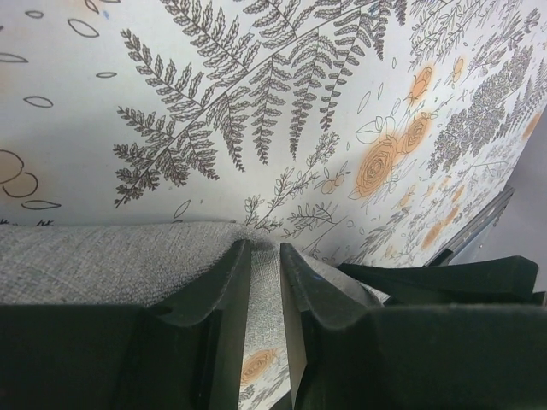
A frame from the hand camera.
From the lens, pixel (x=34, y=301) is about 8.9 centimetres away.
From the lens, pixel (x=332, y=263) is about 25.0 centimetres away.
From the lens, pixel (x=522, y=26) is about 25.7 centimetres away.
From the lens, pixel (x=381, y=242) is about 29.4 centimetres away.
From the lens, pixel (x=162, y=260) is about 11.5 centimetres away.
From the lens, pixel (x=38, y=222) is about 10.0 centimetres away.
